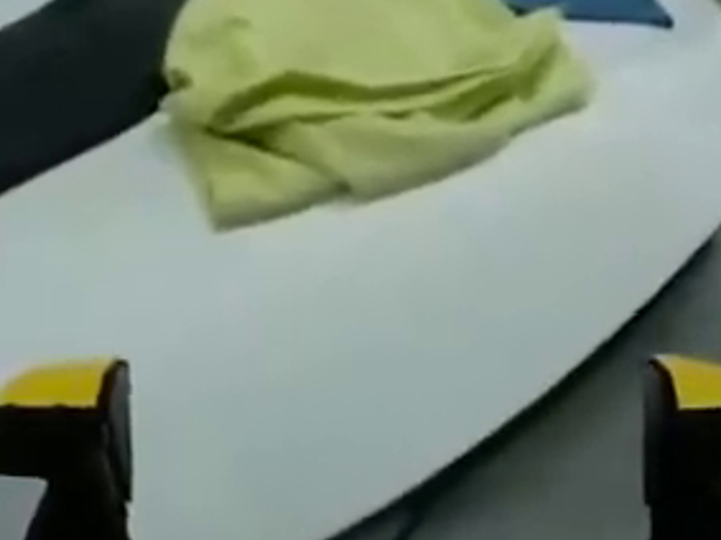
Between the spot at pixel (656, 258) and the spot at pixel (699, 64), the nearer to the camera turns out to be the spot at pixel (656, 258).
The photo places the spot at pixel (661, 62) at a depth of 50cm.
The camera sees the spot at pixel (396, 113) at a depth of 33cm.
